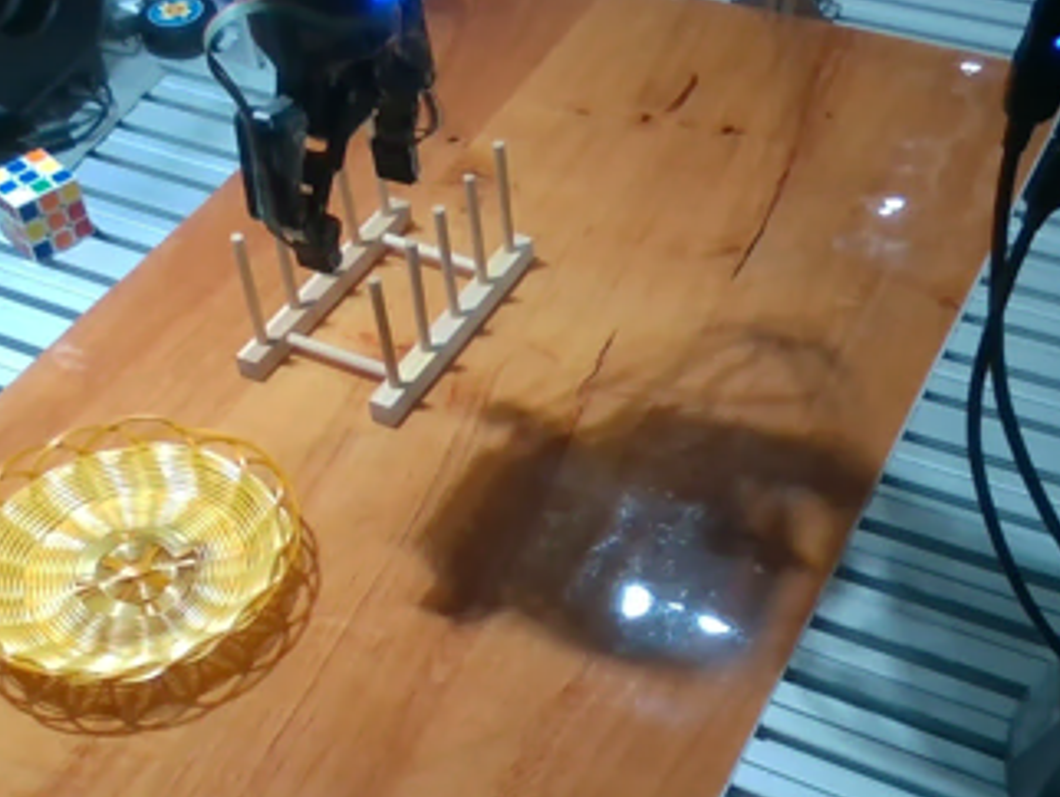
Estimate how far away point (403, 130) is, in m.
0.830
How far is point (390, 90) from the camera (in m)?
0.785
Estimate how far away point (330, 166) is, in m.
0.756
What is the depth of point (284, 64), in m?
0.724
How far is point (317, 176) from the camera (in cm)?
76.0
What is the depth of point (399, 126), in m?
0.830
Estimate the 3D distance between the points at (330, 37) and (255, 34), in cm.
4.2
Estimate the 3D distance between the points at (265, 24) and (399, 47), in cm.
11.4
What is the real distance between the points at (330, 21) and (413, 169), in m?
0.150
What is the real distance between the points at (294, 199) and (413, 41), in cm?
12.5
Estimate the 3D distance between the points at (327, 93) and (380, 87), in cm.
3.8
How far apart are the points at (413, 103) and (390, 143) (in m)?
0.031
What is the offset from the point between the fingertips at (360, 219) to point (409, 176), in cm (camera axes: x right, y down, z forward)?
2.5, -2.8, 2.0
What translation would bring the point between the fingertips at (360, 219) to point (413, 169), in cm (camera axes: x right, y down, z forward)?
2.8, -3.1, 1.5
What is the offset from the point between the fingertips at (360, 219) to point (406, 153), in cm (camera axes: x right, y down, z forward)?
2.5, -3.8, 0.8
